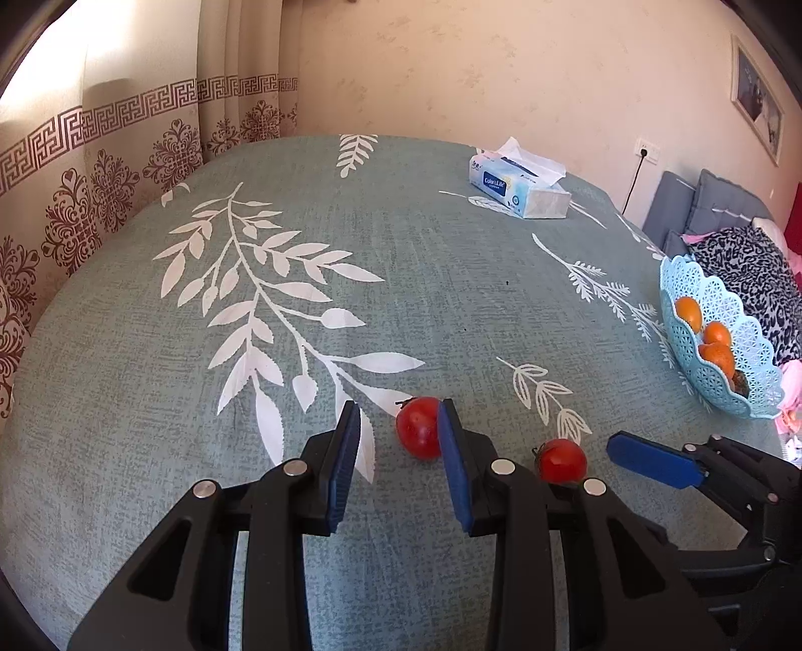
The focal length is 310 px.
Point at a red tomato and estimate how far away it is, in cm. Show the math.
Pixel: (416, 421)
Edge pixels: (417, 397), (418, 458)
Apparent size = √((418 − 417)² + (458 − 397)²) = 61 px
Physical size ≈ 2.8 cm
Depth = focal length × physical size ÷ apparent size = 310 × 2.8 ÷ 61 = 14.2 cm
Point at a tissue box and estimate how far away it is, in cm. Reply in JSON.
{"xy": [508, 182], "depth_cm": 33.5}
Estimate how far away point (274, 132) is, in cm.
62.2
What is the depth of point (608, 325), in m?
0.22
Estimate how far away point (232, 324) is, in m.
0.18
